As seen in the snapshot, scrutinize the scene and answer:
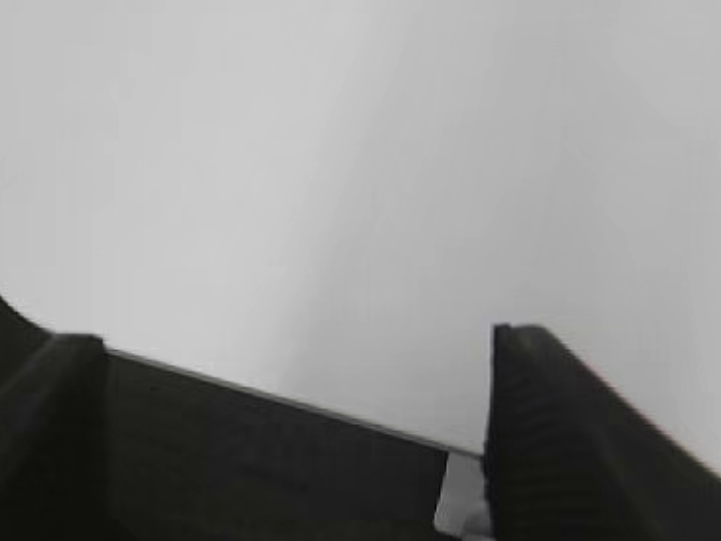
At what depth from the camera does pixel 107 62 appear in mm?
363

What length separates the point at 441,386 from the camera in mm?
343

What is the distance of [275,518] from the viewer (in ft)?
3.110

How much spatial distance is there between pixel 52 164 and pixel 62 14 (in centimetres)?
6.1

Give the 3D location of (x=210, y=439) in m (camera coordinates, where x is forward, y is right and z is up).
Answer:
(0.950, -0.146, -0.163)

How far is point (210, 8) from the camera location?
0.370m

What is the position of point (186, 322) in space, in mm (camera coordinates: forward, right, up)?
(344, -62, -19)

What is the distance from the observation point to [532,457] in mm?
104

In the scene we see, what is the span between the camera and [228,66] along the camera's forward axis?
365mm

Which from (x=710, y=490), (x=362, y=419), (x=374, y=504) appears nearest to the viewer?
(x=710, y=490)

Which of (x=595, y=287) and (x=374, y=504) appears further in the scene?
(x=374, y=504)

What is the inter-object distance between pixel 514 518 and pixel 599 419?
22mm

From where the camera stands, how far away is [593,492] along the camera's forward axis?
0.287ft

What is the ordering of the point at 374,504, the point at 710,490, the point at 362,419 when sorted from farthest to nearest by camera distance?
1. the point at 374,504
2. the point at 362,419
3. the point at 710,490

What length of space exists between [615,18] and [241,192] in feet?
0.523

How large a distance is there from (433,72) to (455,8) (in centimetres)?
2.8

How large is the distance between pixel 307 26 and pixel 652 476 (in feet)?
1.010

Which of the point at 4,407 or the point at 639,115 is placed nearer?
the point at 4,407

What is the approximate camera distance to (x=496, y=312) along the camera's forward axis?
34.9 centimetres

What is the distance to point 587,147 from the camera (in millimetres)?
364

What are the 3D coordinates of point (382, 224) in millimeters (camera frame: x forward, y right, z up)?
(354, 8, 17)

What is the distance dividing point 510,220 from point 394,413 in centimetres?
8.2
